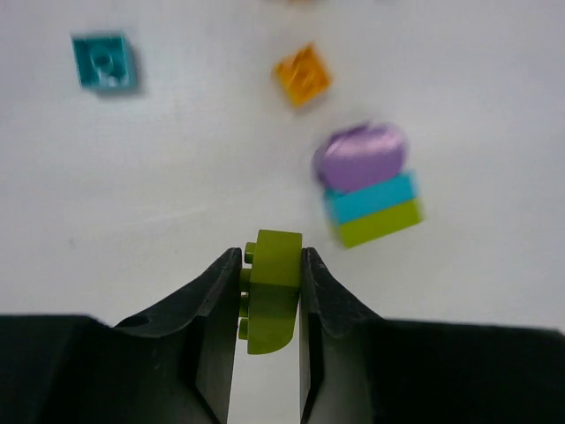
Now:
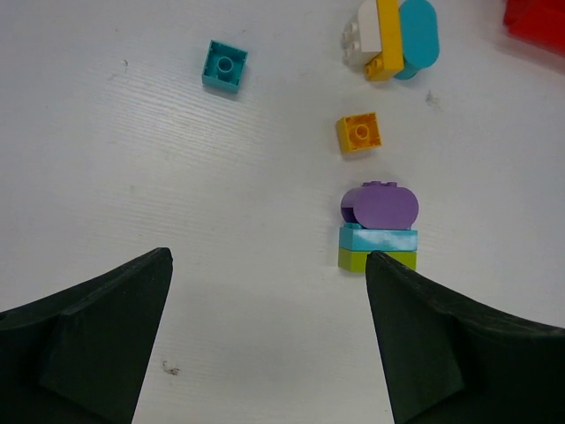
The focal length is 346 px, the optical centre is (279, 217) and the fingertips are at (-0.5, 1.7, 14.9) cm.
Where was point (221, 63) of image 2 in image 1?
[98, 60]
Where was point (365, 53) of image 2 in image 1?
out of view
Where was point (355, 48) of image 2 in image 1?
out of view
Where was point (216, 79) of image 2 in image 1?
[101, 82]
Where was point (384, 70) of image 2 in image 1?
out of view
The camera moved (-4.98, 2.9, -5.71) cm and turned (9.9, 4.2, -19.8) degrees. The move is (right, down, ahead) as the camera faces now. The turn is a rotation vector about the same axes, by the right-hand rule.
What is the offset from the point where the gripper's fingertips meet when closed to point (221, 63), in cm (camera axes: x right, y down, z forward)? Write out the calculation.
In image 1: (98, 60)
Lens distortion: small
Without the rotation = (98, 60) rotated by (-9.9, -4.2, 19.8) degrees = (132, 70)
Shift in x = 132 - 221 = -89 px
Pixels from centre = 132 - 279 = -147 px
Depth = (focal length * move right - pixels from centre * move ahead) / shift = (346 * (-4.98) - (-147) * (-5.71)) / (-89) = (-1723.08 - 839.37) / (-89) = -2562.45 / (-89) = 28.8 cm
Right of the camera = (x - centre x) * depth / focal length = (221 - 279) * 28.8 / 346 = -4.8 cm
Down from the camera = (y - centre y) * depth / focal length = (63 - 217) * 28.8 / 346 = -12.8 cm
Offset = (right, down, depth) - fingertips = (-4.8, -12.8, 28.8) - (-0.5, 1.7, 14.9) = (-4.3, -14.5, 13.9) cm
Between the fingers? no
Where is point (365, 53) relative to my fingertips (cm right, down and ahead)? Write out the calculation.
In image 1: out of view, so can't triangulate
Depth by eye ≈ 29.9 cm
Right of the camera = (x - centre x) * depth / focal length = (365 - 279) * 29.9 / 346 = 7.4 cm
Down from the camera = (y - centre y) * depth / focal length = (53 - 217) * 29.9 / 346 = -14.2 cm
Offset = (right, down, depth) - fingertips = (7.4, -14.2, 29.9) - (-0.5, 1.7, 14.9) = (7.9, -15.9, 15.0) cm
Between the fingers? no
